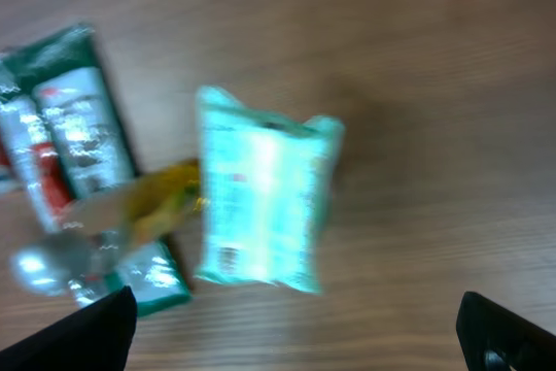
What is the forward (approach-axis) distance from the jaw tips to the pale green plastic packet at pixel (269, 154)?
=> 4.1 in
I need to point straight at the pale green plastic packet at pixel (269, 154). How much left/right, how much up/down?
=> left: 0.6 in, up: 0.4 in
